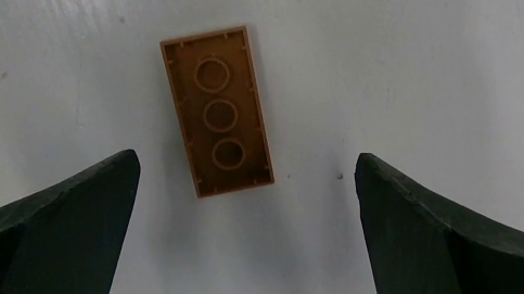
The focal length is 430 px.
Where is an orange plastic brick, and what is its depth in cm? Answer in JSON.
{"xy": [209, 65], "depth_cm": 15.9}
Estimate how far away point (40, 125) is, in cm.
16.4
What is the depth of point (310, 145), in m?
0.175
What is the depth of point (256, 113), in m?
0.165
